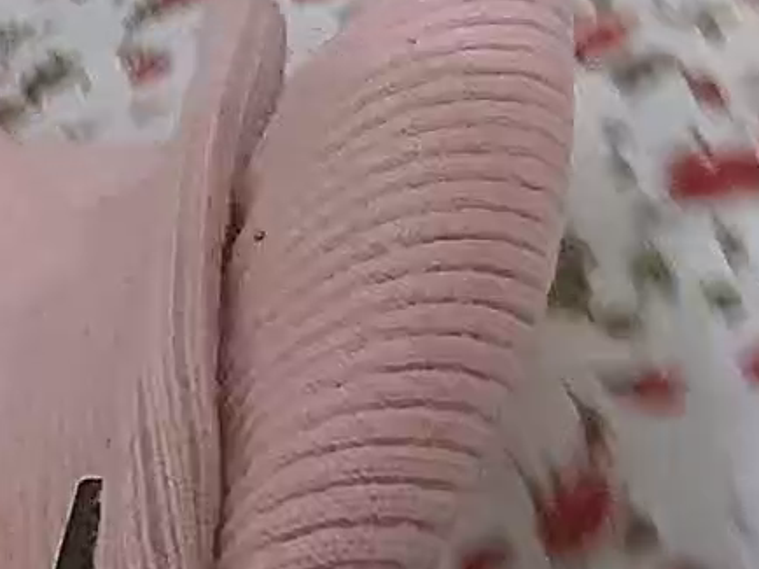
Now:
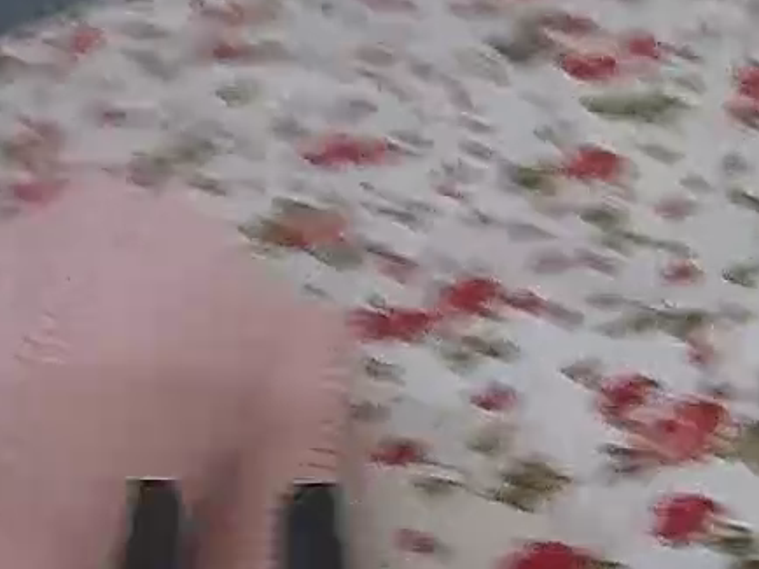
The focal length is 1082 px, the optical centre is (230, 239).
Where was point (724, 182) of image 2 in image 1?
out of view
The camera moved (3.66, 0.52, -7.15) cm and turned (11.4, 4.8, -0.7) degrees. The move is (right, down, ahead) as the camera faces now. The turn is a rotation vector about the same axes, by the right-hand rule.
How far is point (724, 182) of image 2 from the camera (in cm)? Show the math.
In image 1: out of view, so can't triangulate
Depth by eye ~ 28.8 cm
